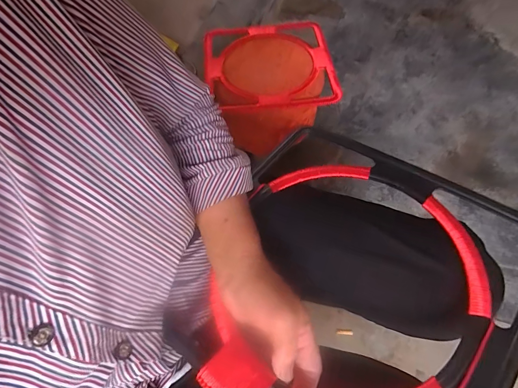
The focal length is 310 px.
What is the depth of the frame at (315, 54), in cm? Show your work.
Endpoints: (203, 72), (332, 61)
Physical size ≈ 34.9 cm
Apparent size = √((332 − 203)² + (72 − 61)²) = 129 px
Depth = focal length × physical size / apparent size = 310 × 34.9 / 129 = 83.9 cm
